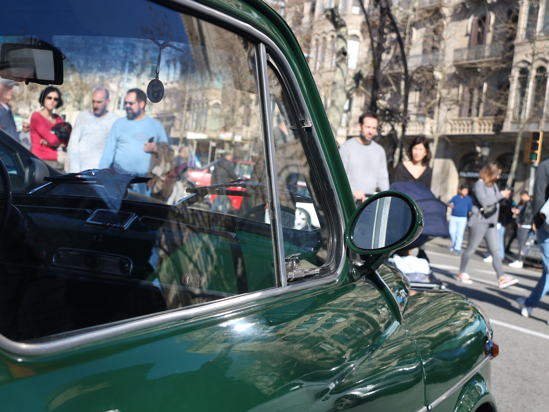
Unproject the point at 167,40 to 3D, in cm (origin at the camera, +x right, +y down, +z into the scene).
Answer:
(-22, -35, 120)

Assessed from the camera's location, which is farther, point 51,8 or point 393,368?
point 393,368

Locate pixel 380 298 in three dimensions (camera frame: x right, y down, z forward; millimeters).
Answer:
(295, 260, 1606)

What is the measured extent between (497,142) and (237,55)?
31828 millimetres

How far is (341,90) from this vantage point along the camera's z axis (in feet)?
57.3

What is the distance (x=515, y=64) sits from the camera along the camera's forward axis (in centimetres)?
2856

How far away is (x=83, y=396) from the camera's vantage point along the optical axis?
823mm

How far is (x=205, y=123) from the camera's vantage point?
1.45 meters

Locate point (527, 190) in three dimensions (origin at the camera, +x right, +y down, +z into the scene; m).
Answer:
(12.21, -0.75, 27.74)

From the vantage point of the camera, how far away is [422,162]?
21.2ft

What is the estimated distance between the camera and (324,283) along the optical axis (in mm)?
1467

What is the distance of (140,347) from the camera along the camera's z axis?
3.07 feet

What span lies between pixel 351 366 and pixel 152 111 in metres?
0.73

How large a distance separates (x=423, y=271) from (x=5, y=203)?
399 centimetres

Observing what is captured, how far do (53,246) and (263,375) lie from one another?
0.54m

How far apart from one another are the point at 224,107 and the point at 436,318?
0.96 m

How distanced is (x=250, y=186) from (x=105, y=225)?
1.34 feet

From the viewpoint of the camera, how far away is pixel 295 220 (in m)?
1.51

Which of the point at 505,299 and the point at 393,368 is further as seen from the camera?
the point at 505,299

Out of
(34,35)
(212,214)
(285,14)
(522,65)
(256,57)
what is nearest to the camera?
(34,35)

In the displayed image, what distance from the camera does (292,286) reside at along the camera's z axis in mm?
1369

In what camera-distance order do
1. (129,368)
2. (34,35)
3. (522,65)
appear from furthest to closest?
(522,65)
(34,35)
(129,368)

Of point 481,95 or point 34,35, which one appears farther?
point 481,95
